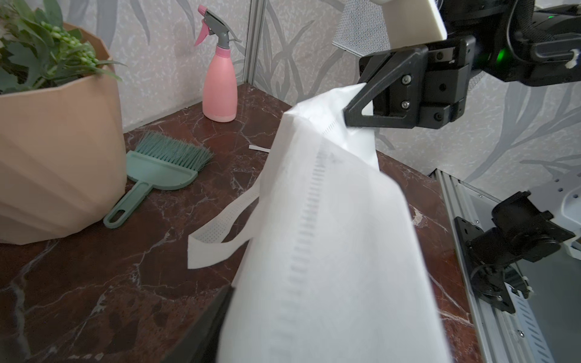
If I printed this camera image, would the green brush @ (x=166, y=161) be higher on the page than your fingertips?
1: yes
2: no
1
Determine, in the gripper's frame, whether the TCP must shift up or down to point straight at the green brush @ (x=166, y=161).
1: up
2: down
2
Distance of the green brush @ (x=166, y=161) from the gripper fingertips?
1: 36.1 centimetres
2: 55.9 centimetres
1
